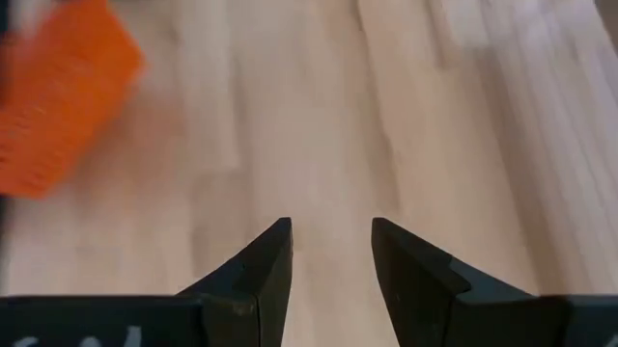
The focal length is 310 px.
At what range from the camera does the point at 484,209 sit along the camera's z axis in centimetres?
29.2

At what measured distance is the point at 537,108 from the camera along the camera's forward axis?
318 mm

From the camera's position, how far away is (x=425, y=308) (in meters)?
0.070

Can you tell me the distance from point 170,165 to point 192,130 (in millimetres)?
37

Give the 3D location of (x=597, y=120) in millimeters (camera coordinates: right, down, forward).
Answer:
(302, -56, 322)

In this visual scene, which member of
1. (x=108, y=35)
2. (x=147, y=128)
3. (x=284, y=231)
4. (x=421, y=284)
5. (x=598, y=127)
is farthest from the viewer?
(x=598, y=127)

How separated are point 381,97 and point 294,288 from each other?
19.5cm

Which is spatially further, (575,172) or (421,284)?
(575,172)

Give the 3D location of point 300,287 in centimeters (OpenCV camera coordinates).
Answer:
(-0.5, 9.5, 26.4)

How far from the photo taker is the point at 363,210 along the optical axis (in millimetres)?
282

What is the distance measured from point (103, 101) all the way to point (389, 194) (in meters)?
0.262

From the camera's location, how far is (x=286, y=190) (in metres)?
0.280

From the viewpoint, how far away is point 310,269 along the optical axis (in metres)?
0.268

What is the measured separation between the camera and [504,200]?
0.295 m

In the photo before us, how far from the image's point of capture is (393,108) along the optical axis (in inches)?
11.99

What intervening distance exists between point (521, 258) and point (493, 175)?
80mm

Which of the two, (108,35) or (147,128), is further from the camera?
(147,128)

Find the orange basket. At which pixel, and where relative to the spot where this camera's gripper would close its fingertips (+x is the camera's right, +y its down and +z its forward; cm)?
(58,106), offset (-19.8, -7.0, 12.6)
